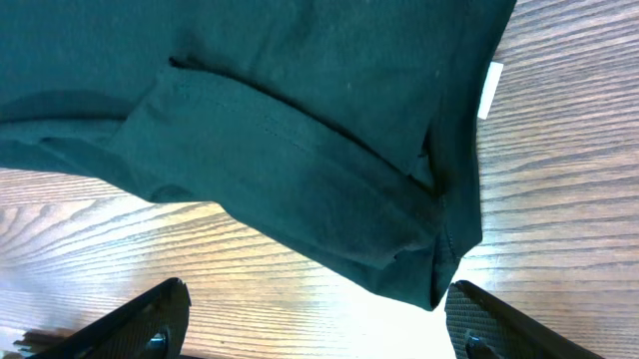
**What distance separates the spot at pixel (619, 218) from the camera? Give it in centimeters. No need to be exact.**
About 16 centimeters

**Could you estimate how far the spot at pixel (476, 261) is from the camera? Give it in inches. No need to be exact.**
About 8 inches

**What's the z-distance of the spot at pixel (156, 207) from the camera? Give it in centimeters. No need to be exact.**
About 27 centimeters

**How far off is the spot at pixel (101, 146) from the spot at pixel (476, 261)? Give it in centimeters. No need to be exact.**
About 27 centimeters

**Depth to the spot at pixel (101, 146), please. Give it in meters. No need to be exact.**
About 0.24 meters

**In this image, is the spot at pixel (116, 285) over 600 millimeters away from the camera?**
Nope

